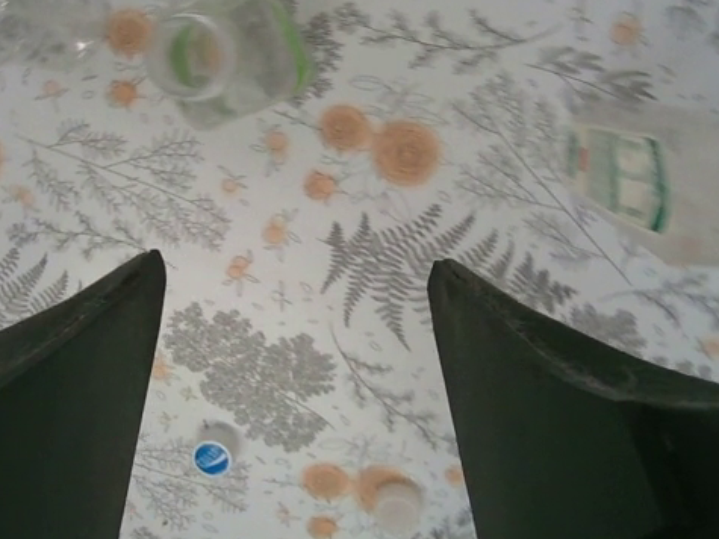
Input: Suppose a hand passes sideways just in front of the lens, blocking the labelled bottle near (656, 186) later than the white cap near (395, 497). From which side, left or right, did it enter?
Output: Left
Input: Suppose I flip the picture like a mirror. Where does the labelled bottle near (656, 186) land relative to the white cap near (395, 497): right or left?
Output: Left
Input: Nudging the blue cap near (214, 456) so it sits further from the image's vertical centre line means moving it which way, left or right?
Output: Left
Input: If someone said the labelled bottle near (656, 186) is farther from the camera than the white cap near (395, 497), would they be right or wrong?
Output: Wrong
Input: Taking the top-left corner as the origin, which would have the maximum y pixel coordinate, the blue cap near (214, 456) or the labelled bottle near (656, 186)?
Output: The blue cap
